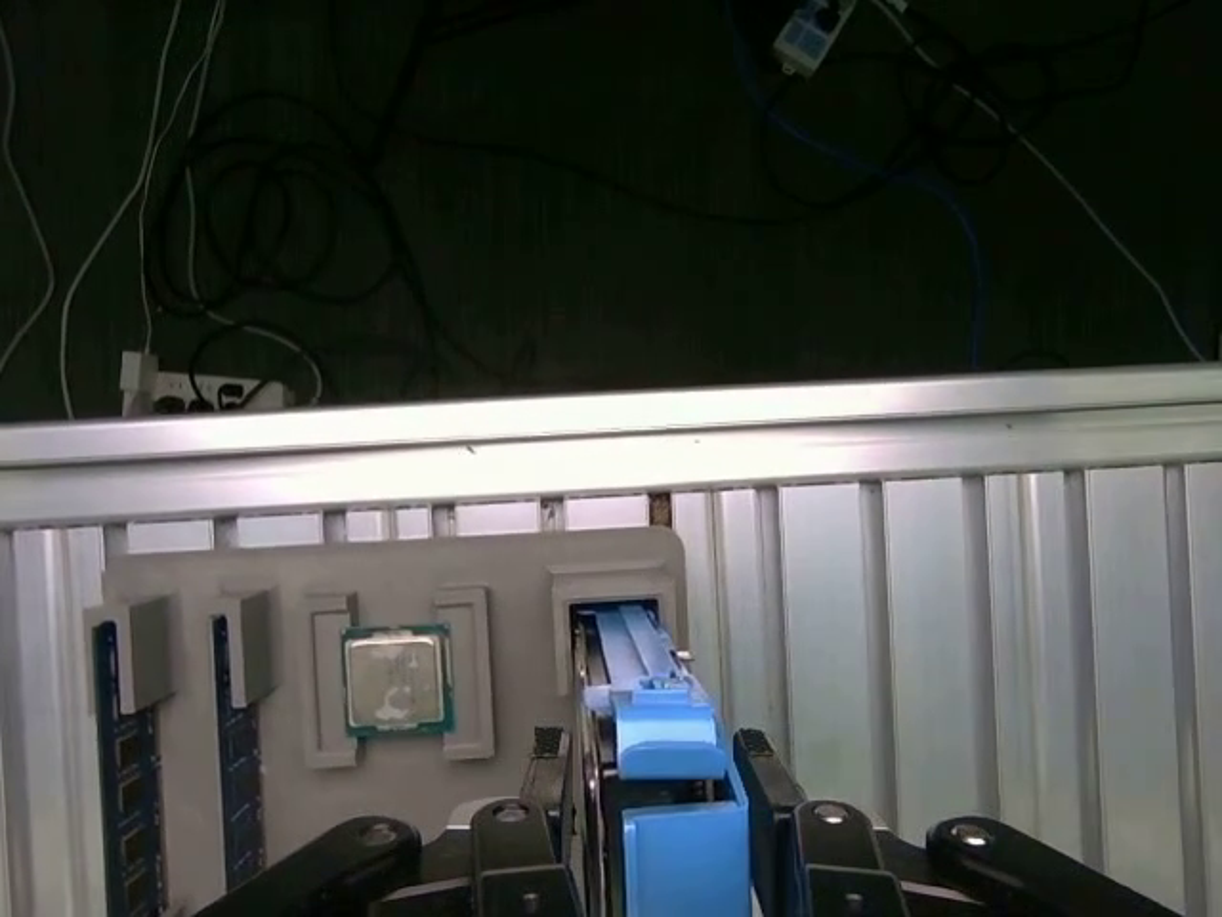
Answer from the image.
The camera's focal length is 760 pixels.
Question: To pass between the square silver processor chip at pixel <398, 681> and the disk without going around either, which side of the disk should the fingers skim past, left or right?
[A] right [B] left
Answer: B

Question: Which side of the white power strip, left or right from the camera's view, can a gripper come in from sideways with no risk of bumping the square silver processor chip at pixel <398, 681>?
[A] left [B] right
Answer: A

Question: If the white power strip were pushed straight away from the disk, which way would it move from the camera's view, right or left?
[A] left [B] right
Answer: A

